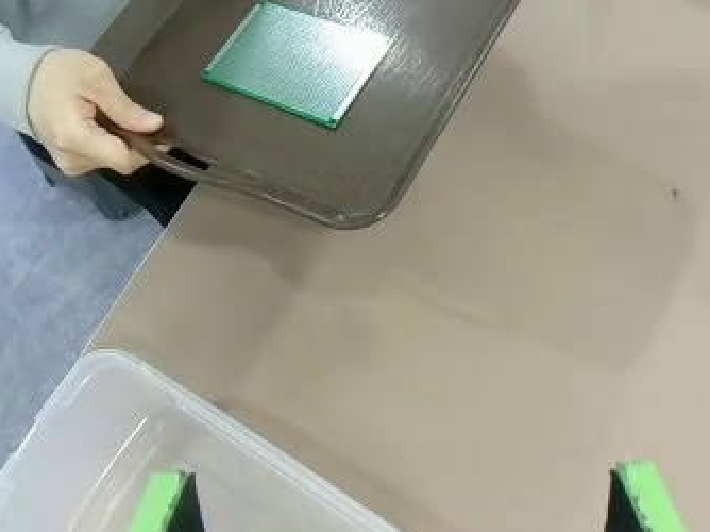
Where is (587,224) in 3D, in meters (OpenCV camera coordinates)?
(0.203, -0.036, 0.650)

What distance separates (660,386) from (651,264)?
0.108 metres

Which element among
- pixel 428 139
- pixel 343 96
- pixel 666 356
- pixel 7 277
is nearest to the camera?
pixel 428 139

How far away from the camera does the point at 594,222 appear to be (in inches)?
25.62

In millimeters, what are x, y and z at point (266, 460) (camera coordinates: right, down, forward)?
(-61, 133, 513)

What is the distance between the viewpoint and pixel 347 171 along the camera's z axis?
515mm

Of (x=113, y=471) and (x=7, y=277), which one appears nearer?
(x=113, y=471)

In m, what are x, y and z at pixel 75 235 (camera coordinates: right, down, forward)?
(-0.657, -0.070, 1.725)

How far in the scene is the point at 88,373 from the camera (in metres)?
0.559

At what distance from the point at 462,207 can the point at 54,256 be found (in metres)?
1.309

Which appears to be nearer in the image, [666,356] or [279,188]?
[279,188]

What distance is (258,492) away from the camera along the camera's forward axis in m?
0.598

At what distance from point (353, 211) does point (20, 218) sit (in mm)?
1519

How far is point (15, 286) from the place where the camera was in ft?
5.562

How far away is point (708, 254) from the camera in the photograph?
623mm

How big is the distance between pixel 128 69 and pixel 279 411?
310mm

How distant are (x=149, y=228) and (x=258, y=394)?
3.781ft

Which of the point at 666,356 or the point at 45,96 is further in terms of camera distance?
the point at 666,356

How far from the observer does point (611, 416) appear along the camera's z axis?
584mm

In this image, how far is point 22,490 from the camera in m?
0.549

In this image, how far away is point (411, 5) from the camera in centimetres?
56.1

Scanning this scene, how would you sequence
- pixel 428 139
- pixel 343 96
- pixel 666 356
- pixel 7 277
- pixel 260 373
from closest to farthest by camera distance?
pixel 428 139
pixel 343 96
pixel 666 356
pixel 260 373
pixel 7 277

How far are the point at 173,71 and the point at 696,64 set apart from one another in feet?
1.645
